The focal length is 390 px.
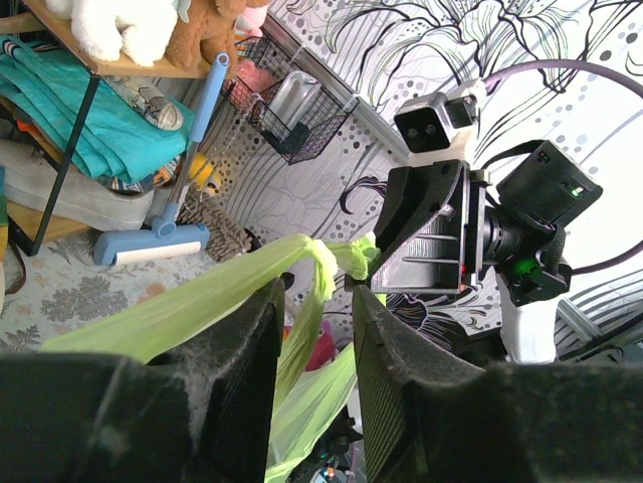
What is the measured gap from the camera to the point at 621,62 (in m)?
0.617

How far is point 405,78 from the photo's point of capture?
771mm

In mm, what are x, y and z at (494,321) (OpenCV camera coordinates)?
(377, 159, 840)

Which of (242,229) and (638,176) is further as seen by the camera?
(242,229)

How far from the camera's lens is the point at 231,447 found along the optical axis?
6.8 cm

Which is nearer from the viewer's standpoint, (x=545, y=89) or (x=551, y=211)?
(x=551, y=211)

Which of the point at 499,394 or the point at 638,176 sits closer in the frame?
the point at 499,394

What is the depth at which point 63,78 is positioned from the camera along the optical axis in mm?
559

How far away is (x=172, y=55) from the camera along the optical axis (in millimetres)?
577

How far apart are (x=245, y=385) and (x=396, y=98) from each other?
2.650 ft

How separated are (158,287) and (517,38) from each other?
2.647 ft

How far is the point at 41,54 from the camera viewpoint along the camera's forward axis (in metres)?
0.571

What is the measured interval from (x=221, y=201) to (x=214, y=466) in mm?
1066

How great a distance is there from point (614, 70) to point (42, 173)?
0.944 meters

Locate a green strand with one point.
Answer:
[181, 302]

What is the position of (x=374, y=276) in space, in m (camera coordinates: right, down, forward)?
(0.032, 0.017, 0.232)

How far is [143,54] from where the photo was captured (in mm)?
521

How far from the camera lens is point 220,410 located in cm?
5.5
